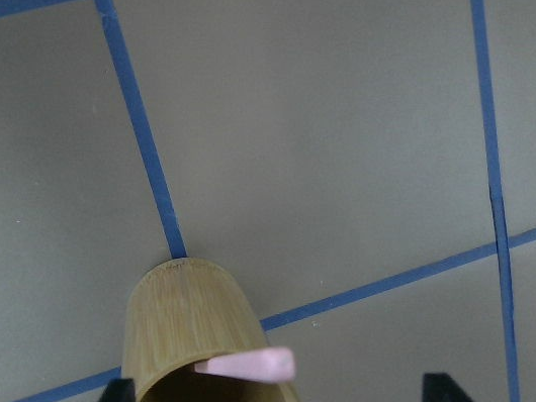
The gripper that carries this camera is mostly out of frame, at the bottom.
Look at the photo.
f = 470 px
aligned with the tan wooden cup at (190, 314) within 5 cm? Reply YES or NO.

YES

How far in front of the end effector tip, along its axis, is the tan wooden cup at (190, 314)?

71 mm

